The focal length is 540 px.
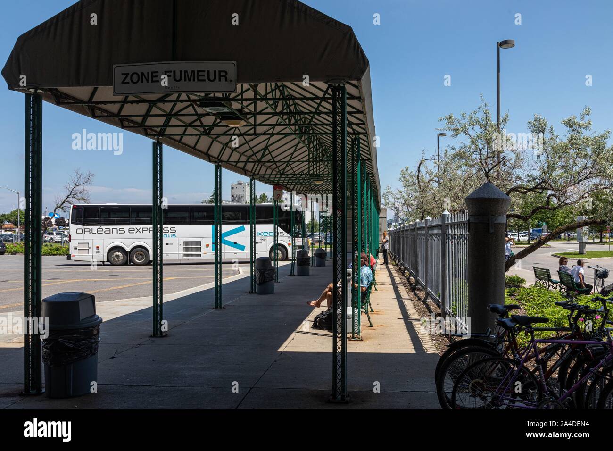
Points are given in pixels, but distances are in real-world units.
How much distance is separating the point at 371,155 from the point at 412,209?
82.9 feet

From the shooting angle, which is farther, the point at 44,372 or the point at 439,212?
the point at 439,212

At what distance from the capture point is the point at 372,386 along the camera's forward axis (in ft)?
20.6

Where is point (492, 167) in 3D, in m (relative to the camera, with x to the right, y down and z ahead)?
(4.95, -1.54, 14.32)

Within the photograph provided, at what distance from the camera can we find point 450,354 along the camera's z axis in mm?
5102

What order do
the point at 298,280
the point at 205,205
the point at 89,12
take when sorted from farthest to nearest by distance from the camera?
the point at 205,205, the point at 298,280, the point at 89,12

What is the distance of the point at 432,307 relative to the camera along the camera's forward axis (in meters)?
12.7

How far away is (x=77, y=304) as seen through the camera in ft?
19.4

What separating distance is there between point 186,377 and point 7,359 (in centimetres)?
290

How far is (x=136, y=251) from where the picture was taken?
1226 inches

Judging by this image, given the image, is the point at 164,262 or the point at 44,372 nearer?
the point at 44,372

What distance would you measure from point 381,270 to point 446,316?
15906mm

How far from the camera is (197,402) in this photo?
5707 millimetres

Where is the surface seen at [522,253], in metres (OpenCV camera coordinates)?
(5.47, 0.71, 13.61)

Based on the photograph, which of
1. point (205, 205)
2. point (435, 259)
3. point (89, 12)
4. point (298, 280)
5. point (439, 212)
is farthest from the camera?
point (205, 205)

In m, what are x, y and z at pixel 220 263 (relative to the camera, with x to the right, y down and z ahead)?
(-2.10, 0.92, 13.10)

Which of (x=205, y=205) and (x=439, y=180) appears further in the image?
(x=205, y=205)

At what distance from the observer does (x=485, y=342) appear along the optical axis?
4.96 m

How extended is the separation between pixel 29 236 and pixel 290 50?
142 inches

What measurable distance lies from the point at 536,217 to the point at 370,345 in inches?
1455

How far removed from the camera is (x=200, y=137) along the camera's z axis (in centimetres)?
1103

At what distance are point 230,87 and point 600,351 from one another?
434cm

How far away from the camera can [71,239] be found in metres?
30.7
